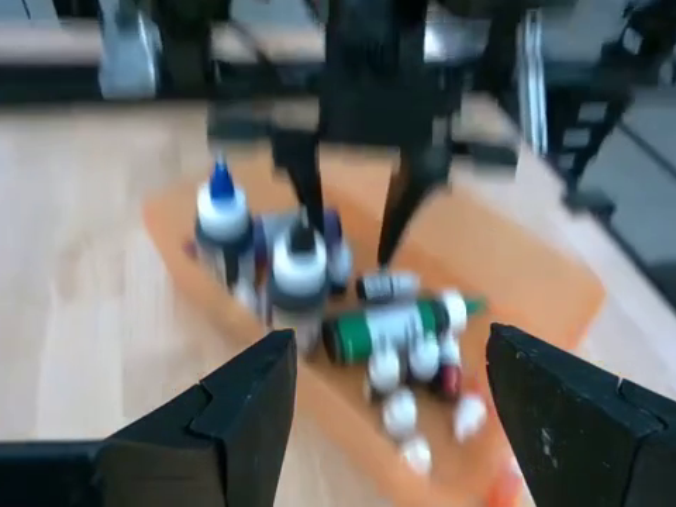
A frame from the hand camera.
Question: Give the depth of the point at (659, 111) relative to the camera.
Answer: 236.6 cm.

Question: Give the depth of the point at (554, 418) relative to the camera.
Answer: 7.6 cm.

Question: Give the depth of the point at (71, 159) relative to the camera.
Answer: 40.0 cm.

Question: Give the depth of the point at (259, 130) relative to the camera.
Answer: 26.2 cm.

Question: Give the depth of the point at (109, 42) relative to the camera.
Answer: 49.1 cm.

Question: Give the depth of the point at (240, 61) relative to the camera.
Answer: 51.4 cm.

